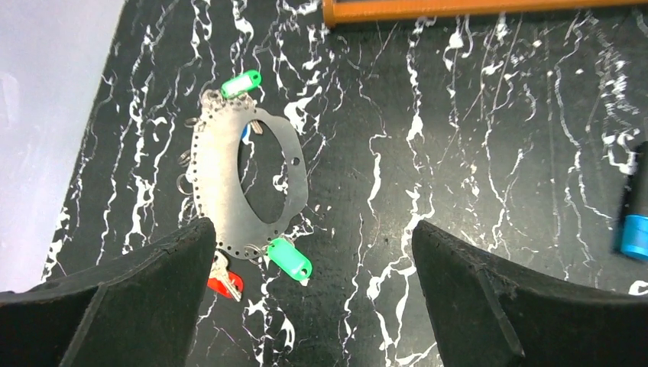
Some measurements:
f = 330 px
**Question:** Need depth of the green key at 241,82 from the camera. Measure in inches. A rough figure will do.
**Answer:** 15 in

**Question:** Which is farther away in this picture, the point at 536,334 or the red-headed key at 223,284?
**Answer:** The red-headed key at 223,284

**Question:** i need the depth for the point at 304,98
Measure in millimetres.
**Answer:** 358 mm

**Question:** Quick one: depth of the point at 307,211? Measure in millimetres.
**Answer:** 326 mm

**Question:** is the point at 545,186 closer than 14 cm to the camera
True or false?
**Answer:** False

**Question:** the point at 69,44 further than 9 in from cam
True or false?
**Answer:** True

